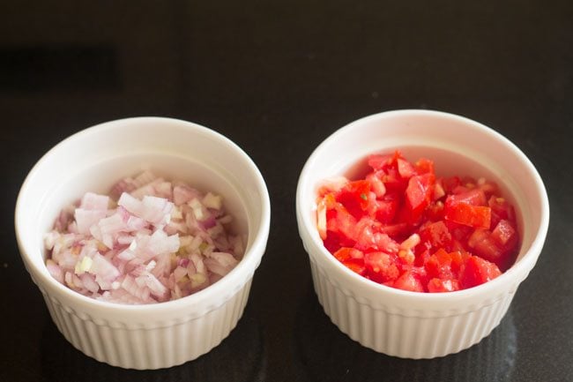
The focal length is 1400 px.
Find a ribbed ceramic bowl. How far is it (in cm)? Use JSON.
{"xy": [98, 176], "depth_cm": 53.7}
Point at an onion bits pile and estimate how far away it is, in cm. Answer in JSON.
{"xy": [143, 242], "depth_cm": 51.0}
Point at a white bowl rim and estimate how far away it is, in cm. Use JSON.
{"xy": [167, 304], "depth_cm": 47.2}
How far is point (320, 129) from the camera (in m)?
0.608
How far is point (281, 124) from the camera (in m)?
0.608
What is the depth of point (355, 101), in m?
0.622
